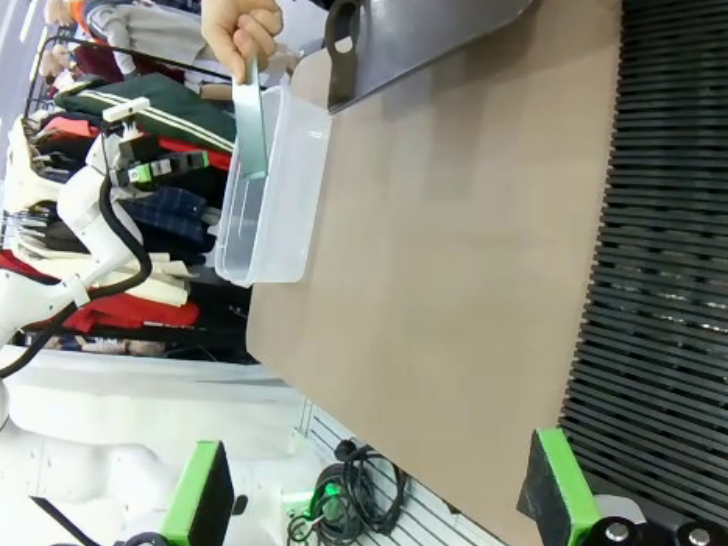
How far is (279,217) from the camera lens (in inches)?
34.21

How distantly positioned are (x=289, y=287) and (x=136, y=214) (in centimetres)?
116.9

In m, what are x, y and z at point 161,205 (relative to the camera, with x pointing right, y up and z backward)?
(-0.726, 0.245, -1.921)

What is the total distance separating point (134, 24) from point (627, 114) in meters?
3.132

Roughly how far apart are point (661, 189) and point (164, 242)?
6.306 feet

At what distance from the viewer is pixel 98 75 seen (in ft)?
9.960

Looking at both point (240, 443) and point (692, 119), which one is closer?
point (692, 119)

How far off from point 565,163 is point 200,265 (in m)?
1.862

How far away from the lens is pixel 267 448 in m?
2.140

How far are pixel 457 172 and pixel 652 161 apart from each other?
265mm

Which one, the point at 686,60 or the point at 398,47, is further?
the point at 398,47

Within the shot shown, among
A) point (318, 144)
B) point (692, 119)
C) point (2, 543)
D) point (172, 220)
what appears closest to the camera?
point (692, 119)

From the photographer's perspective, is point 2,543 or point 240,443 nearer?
point 2,543

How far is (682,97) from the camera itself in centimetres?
36.7

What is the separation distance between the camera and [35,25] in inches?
235.71

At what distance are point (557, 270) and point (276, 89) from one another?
58.1cm

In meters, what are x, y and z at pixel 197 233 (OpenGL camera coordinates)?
(-0.622, 0.150, -2.037)

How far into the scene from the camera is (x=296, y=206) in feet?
2.919

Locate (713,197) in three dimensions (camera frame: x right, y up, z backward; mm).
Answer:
(243, 54, -338)

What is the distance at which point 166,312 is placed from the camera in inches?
85.24

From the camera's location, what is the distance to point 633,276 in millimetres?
391

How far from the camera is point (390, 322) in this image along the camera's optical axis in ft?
2.291

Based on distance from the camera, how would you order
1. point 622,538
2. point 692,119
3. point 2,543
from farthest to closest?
point 2,543
point 692,119
point 622,538
